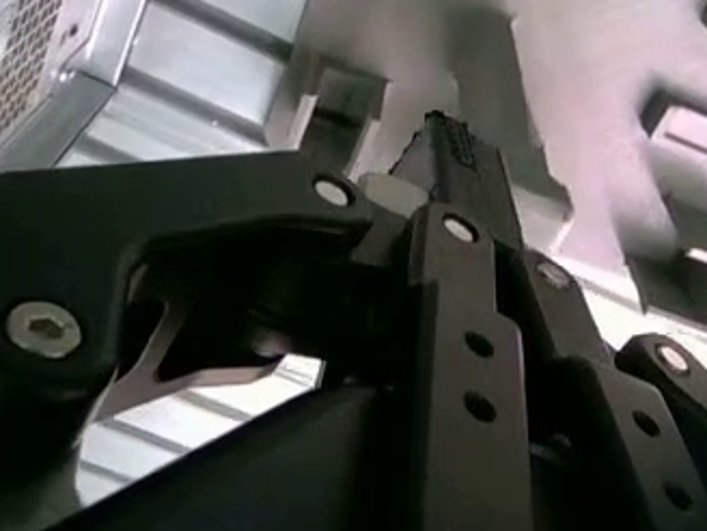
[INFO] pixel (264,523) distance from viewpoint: 7 centimeters
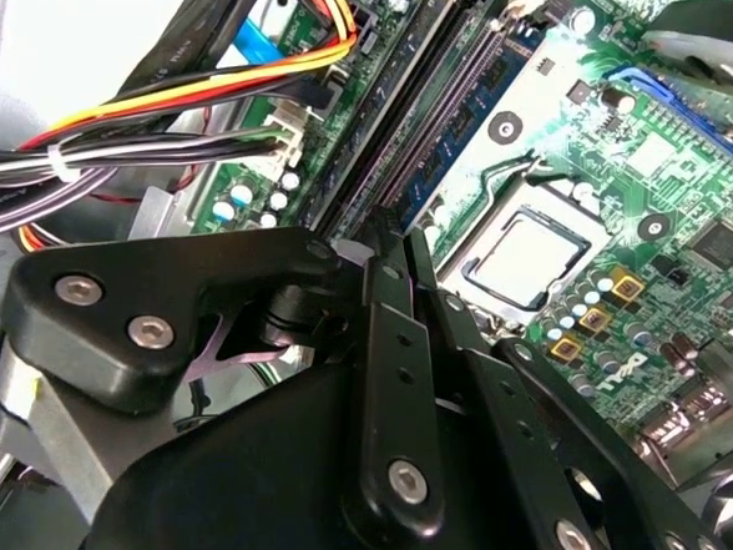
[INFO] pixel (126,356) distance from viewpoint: 7 centimeters
